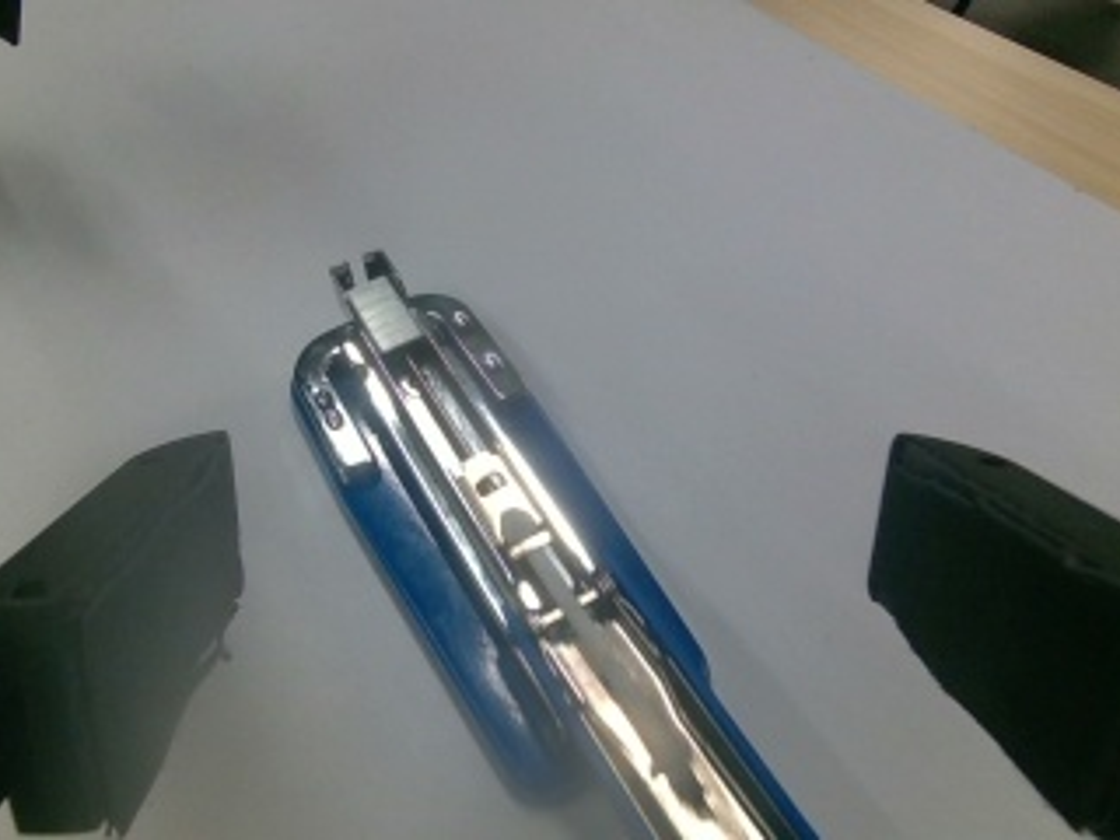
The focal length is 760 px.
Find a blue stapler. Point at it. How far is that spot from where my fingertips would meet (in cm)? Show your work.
Where the fingertips would meet: at (545, 463), depth ≈ 11.2 cm
Blue stapler: at (561, 642), depth ≈ 14.3 cm
Ahead = object depth - fingertip depth = 14.3 - 11.2 = 3.1 cm
Right of the fingertips ≈ 0.5 cm
Down from the fingertips ≈ 3.5 cm
Straight-line distance = sqrt(ahead^2 + right^2 + down^2) = sqrt(3.1^2 + 0.5^2 + 3.5^2) = 4.7 cm
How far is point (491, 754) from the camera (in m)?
0.16
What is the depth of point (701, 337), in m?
0.22
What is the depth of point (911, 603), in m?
0.09
